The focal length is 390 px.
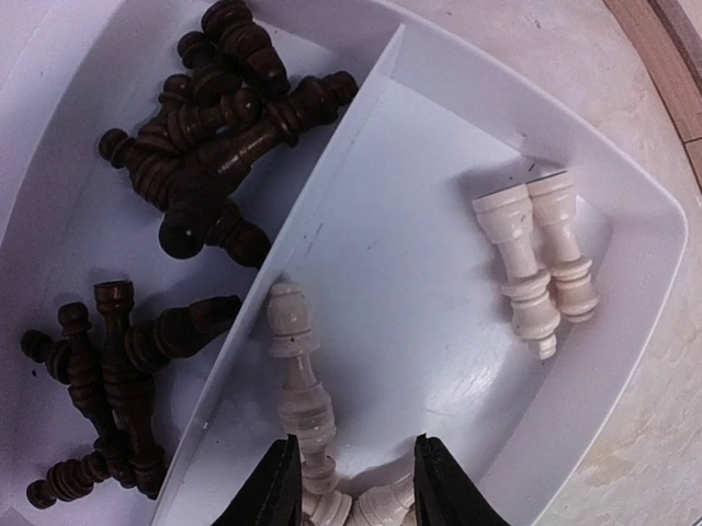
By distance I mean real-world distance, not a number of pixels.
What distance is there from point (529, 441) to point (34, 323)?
0.611 ft

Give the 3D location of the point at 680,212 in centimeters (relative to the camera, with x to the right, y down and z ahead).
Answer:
(9.7, -1.5, 8.5)

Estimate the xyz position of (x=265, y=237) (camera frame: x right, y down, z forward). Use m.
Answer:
(-0.025, -0.008, 0.110)

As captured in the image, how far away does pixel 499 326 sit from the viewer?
121mm

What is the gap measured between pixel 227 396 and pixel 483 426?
88mm

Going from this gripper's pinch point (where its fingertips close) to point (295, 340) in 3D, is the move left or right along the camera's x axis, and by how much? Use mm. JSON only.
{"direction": "left", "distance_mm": 18}

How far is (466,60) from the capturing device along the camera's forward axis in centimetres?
8.8

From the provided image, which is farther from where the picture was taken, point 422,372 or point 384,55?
point 422,372

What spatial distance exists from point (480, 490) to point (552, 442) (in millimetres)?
35

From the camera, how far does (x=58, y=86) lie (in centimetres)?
11.2

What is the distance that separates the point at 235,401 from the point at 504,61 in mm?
152

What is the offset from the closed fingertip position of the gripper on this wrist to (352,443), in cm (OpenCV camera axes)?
(-0.1, 1.0, 2.7)

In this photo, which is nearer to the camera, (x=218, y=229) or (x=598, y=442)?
(x=218, y=229)

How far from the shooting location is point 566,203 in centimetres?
10.7

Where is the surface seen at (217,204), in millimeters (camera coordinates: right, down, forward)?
(-35, -16, 97)

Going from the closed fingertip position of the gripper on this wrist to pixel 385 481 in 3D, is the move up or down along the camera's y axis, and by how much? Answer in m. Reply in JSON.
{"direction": "down", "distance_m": 0.026}

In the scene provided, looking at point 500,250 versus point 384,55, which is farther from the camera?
point 500,250

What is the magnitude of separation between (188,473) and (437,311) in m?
0.107

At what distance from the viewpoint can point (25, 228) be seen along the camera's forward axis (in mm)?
93

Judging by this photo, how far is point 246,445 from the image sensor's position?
120mm

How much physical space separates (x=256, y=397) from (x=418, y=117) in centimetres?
10.5

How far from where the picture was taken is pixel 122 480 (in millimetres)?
106

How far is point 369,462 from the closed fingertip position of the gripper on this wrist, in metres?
0.033

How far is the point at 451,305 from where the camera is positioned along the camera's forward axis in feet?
0.397

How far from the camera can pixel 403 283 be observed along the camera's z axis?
12.0cm
